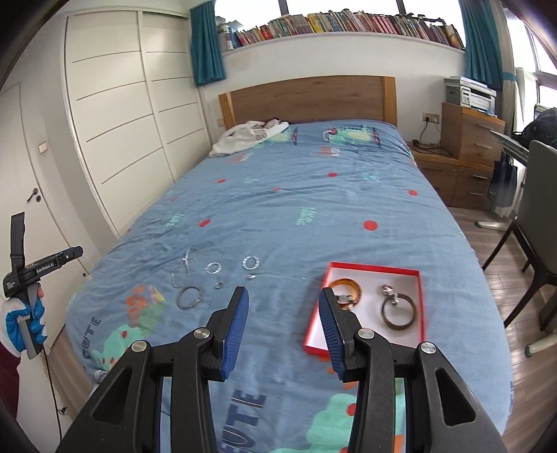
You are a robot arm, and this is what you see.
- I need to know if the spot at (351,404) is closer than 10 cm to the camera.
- no
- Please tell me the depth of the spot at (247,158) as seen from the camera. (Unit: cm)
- 126.7 cm
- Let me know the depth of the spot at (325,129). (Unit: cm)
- 134.0 cm
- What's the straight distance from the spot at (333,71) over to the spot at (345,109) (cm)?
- 35.6 cm
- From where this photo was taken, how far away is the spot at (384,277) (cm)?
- 43.1 cm
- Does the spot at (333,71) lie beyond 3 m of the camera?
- no
